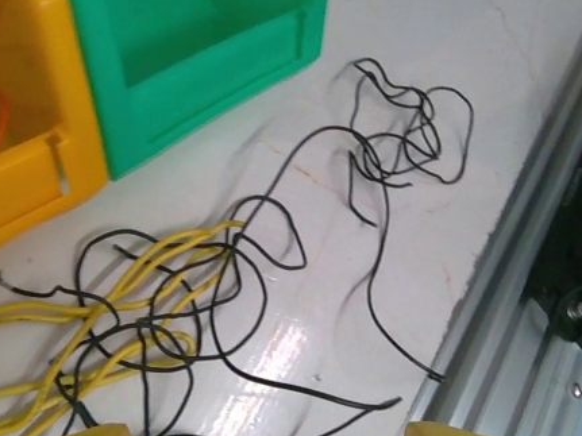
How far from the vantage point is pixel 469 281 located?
12.38 inches

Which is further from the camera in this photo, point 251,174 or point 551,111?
point 551,111

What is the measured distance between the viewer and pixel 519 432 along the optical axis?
305 millimetres

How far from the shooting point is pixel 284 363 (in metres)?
0.23

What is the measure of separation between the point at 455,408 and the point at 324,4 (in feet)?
0.70

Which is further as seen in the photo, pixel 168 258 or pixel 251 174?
pixel 251 174

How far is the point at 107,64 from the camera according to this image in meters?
0.15

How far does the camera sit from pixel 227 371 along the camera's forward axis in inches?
8.56

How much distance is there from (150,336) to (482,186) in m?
0.23

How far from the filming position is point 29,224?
0.16 m

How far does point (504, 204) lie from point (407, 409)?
0.517 ft

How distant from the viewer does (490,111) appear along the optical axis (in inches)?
14.53

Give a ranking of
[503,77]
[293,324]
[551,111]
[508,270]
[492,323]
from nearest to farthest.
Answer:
1. [293,324]
2. [492,323]
3. [508,270]
4. [503,77]
5. [551,111]

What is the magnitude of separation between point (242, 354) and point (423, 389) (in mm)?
108

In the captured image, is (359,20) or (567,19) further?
(567,19)

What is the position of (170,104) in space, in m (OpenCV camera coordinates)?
(-0.043, -0.040, 0.188)

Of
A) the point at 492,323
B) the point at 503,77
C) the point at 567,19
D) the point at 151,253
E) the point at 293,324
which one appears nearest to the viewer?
the point at 151,253

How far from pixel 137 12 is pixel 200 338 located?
0.14 m

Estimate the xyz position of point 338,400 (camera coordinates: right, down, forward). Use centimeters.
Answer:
(2.2, 8.5, 24.3)

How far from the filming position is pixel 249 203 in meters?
0.24

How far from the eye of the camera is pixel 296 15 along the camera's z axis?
22.8 cm

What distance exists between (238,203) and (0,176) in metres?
0.11

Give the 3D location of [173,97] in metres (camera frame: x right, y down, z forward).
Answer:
(-0.042, -0.042, 0.188)
